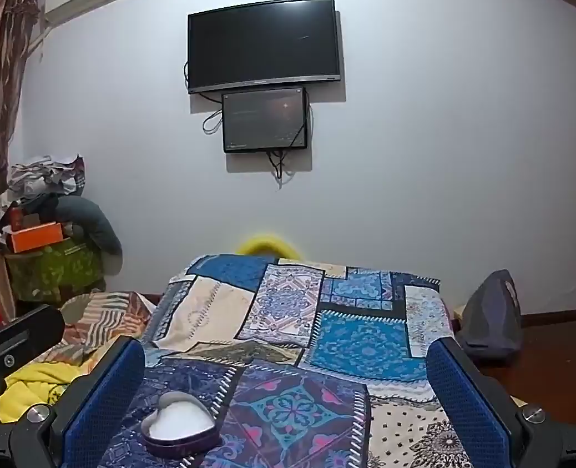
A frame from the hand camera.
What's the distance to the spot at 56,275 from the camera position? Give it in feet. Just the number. 4.6
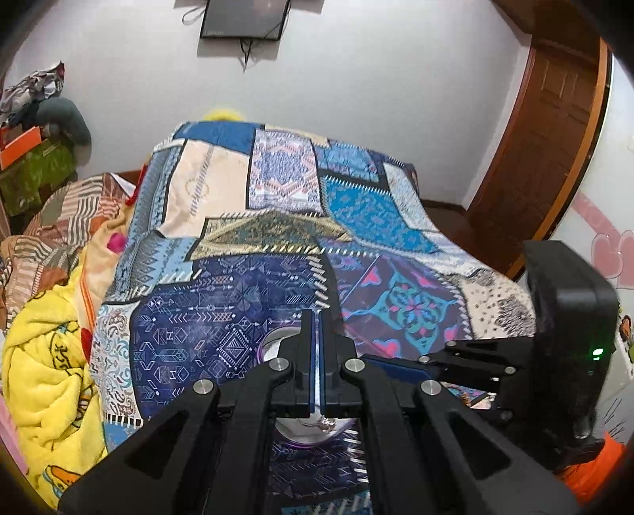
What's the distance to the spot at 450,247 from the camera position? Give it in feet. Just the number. 1.8
